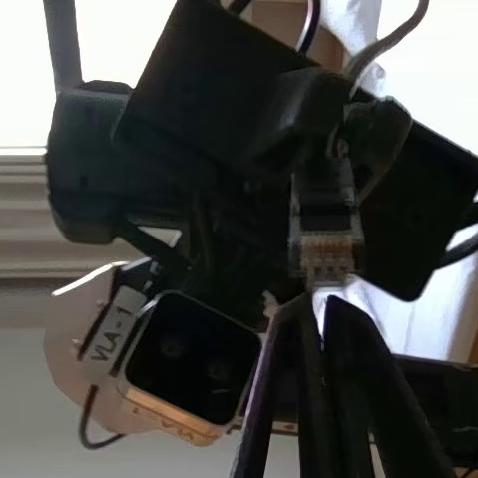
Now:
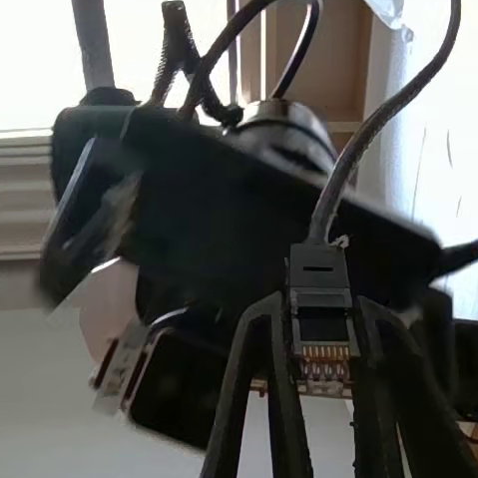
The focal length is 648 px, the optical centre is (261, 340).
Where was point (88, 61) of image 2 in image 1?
[59, 81]
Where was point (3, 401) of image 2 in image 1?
out of view
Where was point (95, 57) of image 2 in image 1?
[67, 78]
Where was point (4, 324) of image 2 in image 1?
out of view
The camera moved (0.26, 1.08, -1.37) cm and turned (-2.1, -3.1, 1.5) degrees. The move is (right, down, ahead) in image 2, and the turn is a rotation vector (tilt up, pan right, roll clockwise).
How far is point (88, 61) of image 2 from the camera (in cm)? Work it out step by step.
Match in image 1: (59, 81)
Lens distortion: small
With the camera's turn undone = (59, 81) rotated by (2.1, 3.1, -1.5) degrees = (87, 62)
Shift in x = 87 − 88 = -1 px, too small to triangulate
Depth ≈ 236.0 cm
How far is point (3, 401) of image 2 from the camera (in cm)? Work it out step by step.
Match in image 1: out of view, so can't triangulate
Depth ≈ 227.2 cm
